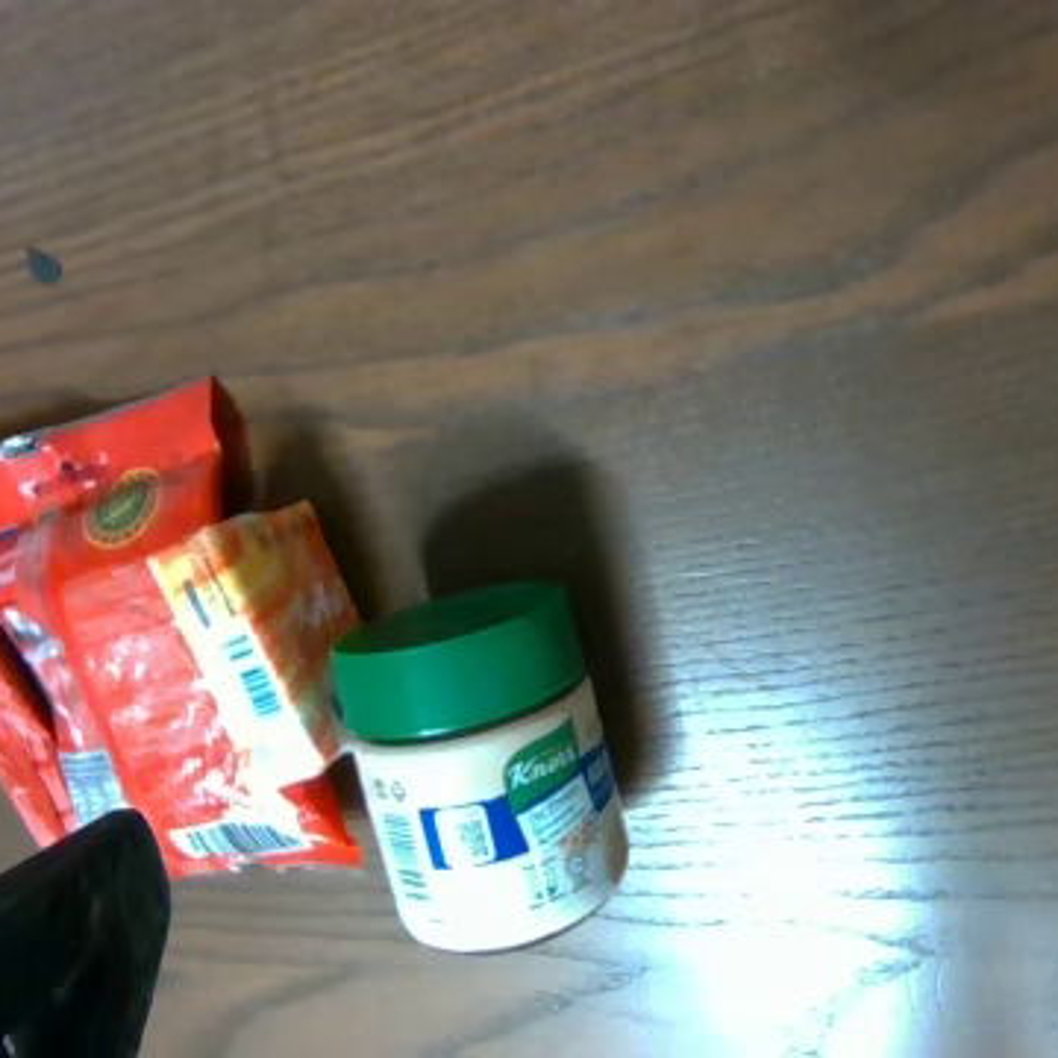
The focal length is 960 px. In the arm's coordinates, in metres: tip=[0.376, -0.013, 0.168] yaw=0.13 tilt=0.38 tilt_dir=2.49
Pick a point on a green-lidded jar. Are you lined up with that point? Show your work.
Green-lidded jar: at (462, 677)
Going straight down, the gripper lands at: (798, 549)
Gap right in the image ≈ -0.074 m
Gap up in the image ≈ -0.025 m
Image right, in the arm's axes = (cos(yaw), sin(yaw)) = (cos(0.13), sin(0.13)) = (0.992, 0.130)
Image up, in the arm's axes = (-sin(yaw), cos(yaw)) = (-0.130, 0.992)
Move = gap right × image right + gap up × image up = -0.074 × (0.992, 0.130) + (-0.025) × (-0.130, 0.992) = (-0.070, -0.034) m
New position = tip + move = (0.376, -0.013) + (-0.070, -0.034) = (0.306, -0.047) m
Length of the move = √((-0.070)² + (-0.034)²) = 0.078 m
Lined up (within 0.02 m)? 0.078 ≥ 0.02, so no
